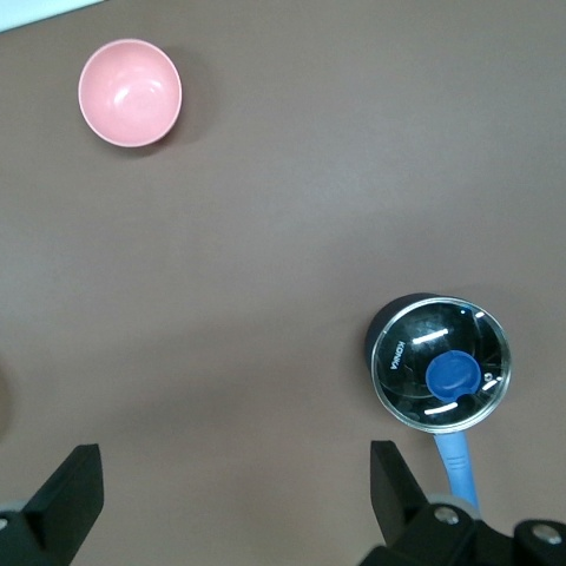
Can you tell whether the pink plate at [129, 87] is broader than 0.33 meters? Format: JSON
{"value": false}
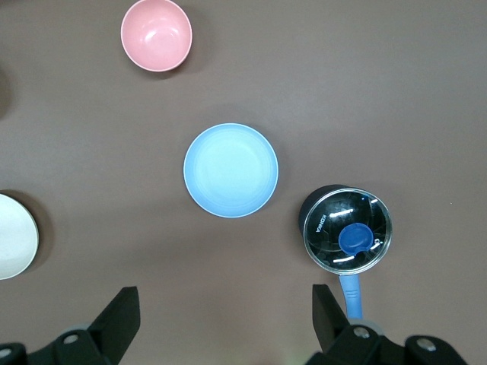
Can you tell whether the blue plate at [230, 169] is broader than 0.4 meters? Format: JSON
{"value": false}
